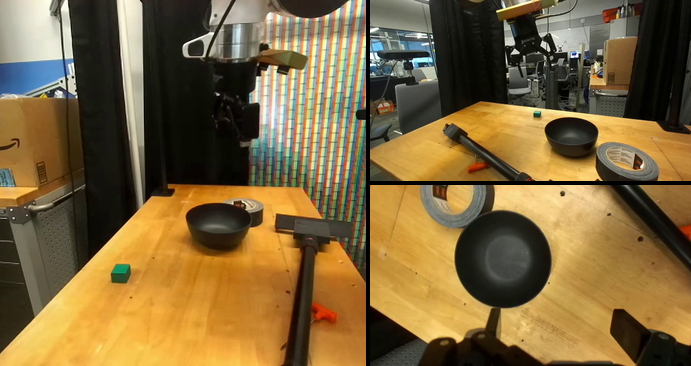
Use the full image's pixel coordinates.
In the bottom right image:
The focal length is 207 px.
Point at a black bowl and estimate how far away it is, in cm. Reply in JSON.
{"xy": [503, 258], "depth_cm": 41.6}
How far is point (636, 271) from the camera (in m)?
0.378
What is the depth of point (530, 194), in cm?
38.5
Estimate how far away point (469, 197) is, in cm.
40.8
